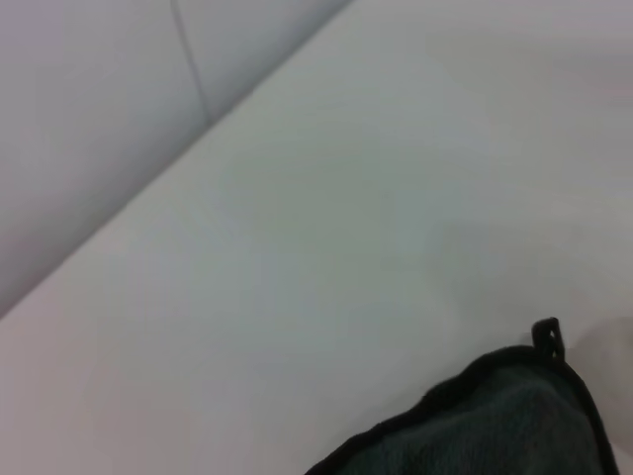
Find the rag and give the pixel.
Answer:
(504, 421)

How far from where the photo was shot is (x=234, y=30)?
1.413 ft

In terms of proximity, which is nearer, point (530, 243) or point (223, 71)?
point (530, 243)

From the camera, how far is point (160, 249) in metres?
0.34

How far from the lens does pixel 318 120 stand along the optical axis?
405 millimetres

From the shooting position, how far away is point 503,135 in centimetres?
37.0

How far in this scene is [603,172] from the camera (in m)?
0.34

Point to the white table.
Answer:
(298,248)

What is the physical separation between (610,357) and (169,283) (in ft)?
0.71

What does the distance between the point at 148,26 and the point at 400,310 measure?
230 mm

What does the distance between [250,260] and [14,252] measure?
5.55 inches

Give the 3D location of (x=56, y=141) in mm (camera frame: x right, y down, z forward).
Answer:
(-145, -57, 349)

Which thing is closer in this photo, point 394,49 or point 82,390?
point 82,390

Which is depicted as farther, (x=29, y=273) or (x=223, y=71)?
(x=223, y=71)

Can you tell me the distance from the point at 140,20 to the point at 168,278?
0.16 metres

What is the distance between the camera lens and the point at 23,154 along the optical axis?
0.34m

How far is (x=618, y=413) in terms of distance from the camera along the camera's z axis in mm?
249

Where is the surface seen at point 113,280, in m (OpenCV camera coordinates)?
(-0.108, 0.022, 0.334)

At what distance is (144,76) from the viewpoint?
38.2cm
